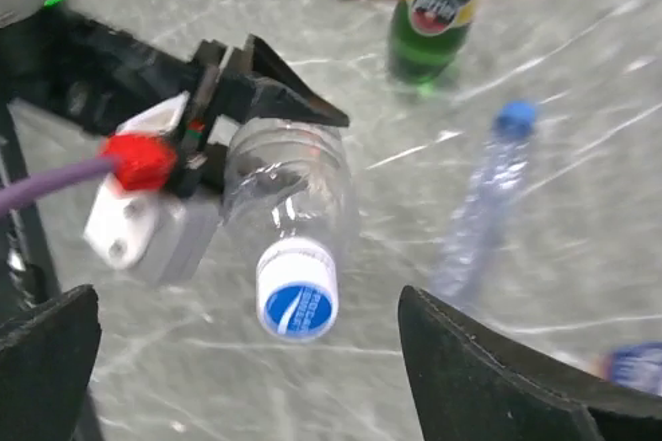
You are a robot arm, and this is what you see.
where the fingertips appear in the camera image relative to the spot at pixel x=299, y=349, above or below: above
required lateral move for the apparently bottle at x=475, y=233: right
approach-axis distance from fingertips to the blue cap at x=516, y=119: 12.3in
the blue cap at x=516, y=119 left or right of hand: right
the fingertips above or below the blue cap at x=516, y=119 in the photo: below
